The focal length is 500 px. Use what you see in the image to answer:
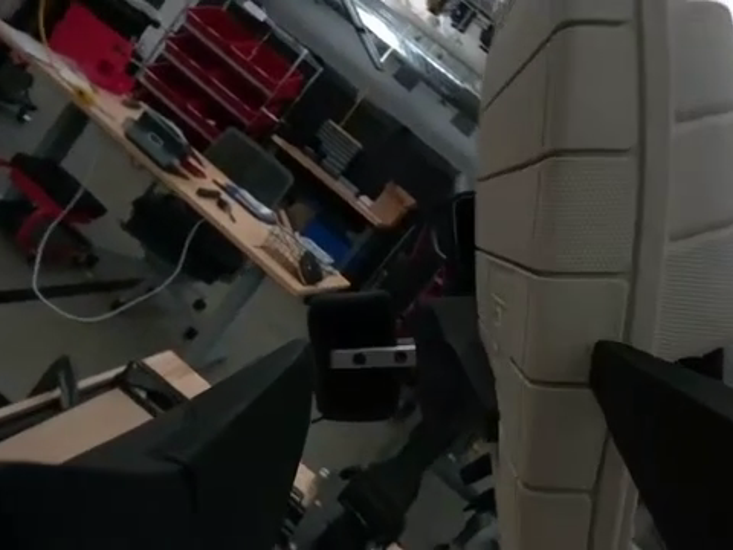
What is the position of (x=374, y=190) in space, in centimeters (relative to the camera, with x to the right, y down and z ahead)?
(8.7, -75.8, 445.9)

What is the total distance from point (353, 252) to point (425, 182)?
36.79 inches

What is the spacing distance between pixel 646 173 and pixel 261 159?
2.834 m

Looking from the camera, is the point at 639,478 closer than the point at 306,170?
Yes

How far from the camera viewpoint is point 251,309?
355.5 cm

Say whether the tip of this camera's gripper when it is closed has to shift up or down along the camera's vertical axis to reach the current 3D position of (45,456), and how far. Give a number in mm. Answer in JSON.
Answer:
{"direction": "down", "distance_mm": 169}

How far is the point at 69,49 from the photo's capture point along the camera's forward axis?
2515mm

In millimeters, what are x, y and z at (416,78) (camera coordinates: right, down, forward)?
(482, -1870, 4698)

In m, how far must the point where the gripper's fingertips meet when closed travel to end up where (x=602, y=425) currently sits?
0.039

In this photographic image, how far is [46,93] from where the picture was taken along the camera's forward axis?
11.083ft

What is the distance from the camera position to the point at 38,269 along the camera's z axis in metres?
2.329

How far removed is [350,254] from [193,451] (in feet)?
13.795

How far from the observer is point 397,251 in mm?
4223

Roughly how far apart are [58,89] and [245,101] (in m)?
2.238

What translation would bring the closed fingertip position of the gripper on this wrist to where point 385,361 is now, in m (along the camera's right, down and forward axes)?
(-0.011, 0.020, 0.120)

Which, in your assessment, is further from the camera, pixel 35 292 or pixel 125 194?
pixel 125 194

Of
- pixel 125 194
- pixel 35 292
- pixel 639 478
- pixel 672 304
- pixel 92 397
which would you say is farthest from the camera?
pixel 125 194

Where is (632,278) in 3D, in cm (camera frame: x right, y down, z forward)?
(6.0, 0.1, 10.5)

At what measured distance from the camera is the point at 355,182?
4480mm

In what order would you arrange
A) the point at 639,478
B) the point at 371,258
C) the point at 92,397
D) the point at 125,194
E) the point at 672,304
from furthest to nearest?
the point at 371,258 → the point at 125,194 → the point at 92,397 → the point at 672,304 → the point at 639,478

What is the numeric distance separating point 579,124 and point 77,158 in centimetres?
302.3

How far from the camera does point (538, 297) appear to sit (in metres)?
0.112

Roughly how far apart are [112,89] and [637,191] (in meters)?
2.998

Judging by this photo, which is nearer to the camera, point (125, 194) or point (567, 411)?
point (567, 411)

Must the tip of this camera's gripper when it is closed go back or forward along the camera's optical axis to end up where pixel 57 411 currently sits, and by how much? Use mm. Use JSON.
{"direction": "forward", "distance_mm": 489}

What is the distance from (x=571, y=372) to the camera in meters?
0.111

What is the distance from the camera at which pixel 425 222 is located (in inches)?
172.45
